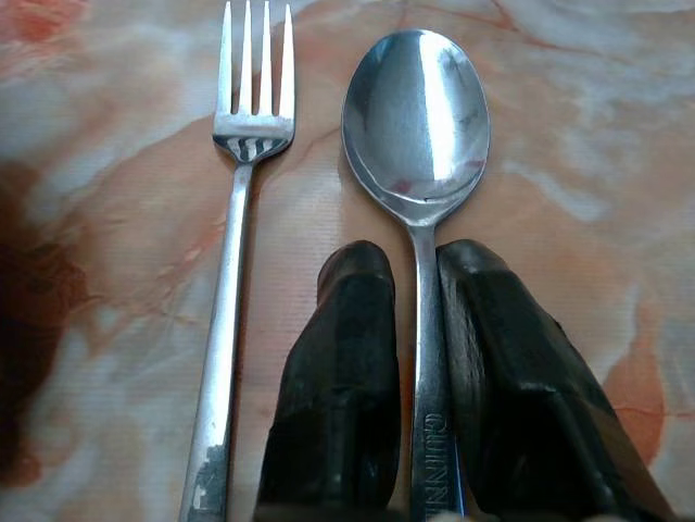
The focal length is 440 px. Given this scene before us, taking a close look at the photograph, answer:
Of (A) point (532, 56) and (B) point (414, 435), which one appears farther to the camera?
(A) point (532, 56)

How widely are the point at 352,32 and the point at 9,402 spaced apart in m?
0.148

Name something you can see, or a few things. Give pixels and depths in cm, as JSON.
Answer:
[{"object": "fork", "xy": [234, 271], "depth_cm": 10.4}]

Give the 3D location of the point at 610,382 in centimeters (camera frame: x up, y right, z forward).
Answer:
(-2.7, 5.9, 9.8)

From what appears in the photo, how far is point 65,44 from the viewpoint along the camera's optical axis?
0.477ft

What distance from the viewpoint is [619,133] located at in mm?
144

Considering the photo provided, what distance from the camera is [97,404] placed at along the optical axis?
9.1cm

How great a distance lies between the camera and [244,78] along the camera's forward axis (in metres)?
0.137

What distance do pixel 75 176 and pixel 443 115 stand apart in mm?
104

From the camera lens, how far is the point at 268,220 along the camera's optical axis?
11.5cm

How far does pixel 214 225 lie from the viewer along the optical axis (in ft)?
0.372

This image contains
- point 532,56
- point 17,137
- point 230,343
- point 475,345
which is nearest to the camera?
point 475,345

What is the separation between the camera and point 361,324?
7.1 cm

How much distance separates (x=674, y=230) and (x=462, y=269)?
0.258ft

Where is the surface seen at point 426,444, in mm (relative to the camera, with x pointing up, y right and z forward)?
(-34, 14, 81)

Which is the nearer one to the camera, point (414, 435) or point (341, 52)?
point (414, 435)

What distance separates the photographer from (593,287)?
11.0 cm
